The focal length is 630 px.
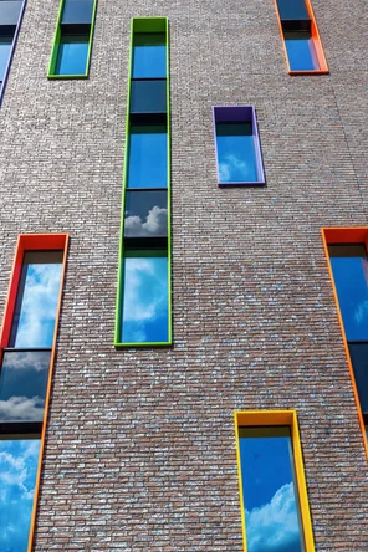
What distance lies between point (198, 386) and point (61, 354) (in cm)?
234

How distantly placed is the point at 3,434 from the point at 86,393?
4.72 feet

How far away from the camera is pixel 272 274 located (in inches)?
460

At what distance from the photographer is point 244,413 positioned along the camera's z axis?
9806 millimetres

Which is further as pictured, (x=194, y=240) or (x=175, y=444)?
(x=194, y=240)

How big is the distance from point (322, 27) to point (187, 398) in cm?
1120

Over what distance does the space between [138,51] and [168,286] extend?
754cm

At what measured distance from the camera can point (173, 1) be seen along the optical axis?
17395mm

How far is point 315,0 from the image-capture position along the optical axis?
17594 millimetres

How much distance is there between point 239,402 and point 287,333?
1.62 m

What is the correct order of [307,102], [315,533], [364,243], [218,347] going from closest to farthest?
[315,533], [218,347], [364,243], [307,102]

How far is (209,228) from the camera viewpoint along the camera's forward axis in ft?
40.4

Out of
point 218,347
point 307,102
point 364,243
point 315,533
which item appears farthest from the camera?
point 307,102

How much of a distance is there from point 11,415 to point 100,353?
172cm

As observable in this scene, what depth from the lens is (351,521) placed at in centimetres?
884

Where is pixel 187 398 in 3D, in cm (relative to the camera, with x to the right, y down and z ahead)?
(5, 195, 1002)

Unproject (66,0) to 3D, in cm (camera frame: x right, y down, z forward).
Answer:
(-315, -736, 1741)

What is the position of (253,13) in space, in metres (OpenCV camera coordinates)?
(1.81, -6.88, 17.10)

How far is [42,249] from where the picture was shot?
1221 centimetres

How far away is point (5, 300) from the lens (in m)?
11.1

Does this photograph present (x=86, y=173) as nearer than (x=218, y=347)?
No

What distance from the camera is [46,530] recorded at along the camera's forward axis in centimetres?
865
